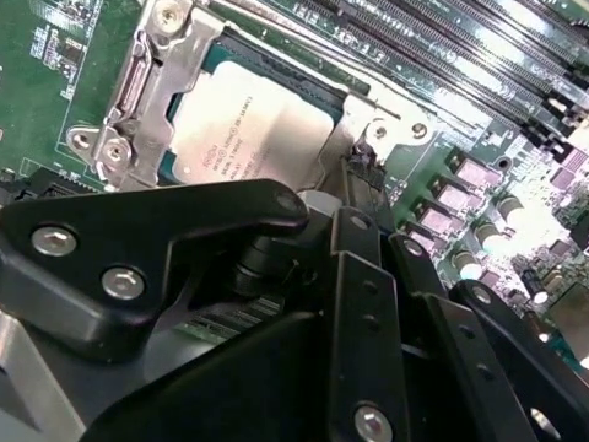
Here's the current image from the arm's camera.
depth of the spot at (394, 332): 8.3 centimetres
the spot at (457, 1) depth from viewpoint: 13.3 centimetres
larger camera distance the spot at (431, 136) or the spot at (117, 345): the spot at (431, 136)
estimated depth of the spot at (161, 108): 14.8 centimetres
viewer distance to the spot at (411, 92): 14.8 centimetres
true distance the spot at (161, 108) to the spot at (117, 345): 9.3 centimetres
the spot at (513, 31) observed depth: 13.6 centimetres
direct distance the spot at (394, 332)–the spot at (411, 92): 8.9 centimetres
